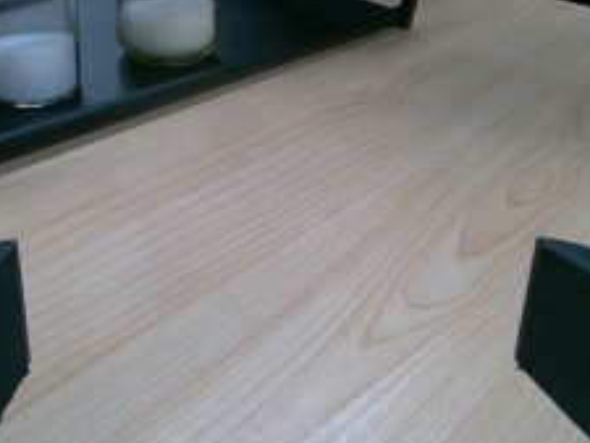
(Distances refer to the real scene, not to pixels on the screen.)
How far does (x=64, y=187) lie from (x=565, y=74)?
377 millimetres

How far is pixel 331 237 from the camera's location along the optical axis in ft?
0.842

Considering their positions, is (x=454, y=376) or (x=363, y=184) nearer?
(x=454, y=376)

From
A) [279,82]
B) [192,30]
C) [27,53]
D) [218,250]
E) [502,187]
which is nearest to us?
[218,250]

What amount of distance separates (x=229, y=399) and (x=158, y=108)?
0.206 meters

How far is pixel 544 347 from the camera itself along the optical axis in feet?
0.314

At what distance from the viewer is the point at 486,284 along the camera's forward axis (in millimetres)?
246

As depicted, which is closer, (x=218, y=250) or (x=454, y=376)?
(x=454, y=376)

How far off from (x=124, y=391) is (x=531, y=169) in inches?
9.93

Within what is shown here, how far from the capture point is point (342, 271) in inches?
9.41

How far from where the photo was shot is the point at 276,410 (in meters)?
0.180

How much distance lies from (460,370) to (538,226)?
0.109m

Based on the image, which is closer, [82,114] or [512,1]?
[82,114]

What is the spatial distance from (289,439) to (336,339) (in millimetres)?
46

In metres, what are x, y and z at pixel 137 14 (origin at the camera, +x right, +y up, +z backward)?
(-0.097, 0.128, -0.341)

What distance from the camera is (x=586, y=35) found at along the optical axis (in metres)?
0.542

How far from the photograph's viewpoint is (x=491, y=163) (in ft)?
1.085

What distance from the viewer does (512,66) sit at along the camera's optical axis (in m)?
0.459

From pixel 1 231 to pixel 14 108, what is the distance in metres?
0.100

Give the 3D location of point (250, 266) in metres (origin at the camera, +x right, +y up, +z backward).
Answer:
(-0.019, -0.018, -0.233)

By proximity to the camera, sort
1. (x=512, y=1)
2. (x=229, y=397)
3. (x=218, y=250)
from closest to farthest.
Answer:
(x=229, y=397)
(x=218, y=250)
(x=512, y=1)

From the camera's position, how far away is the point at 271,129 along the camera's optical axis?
1.084ft

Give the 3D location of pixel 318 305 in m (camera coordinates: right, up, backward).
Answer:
(0.008, -0.032, -0.221)
